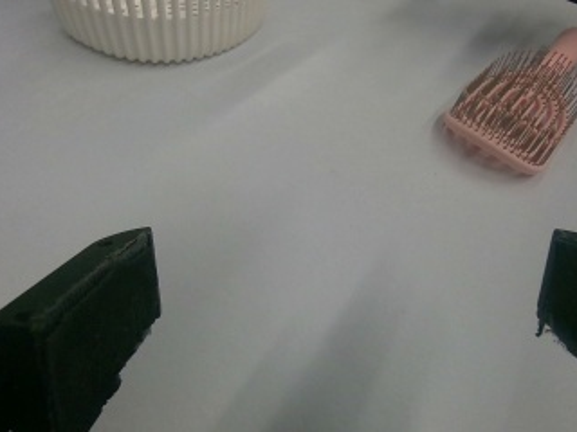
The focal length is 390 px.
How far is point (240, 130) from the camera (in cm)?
23.1
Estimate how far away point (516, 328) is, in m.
0.179
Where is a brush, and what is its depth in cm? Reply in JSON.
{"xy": [522, 107], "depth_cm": 27.6}
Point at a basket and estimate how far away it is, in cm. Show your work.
Location: (161, 27)
Endpoints: (65, 31), (255, 31)
Span in the image = 255 − 65 = 190 px
Physical span ≈ 12.1 cm
Depth = focal length × physical span ÷ span in the image = 390 × 12.1 ÷ 190 = 24.8 cm
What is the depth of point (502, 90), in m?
0.285
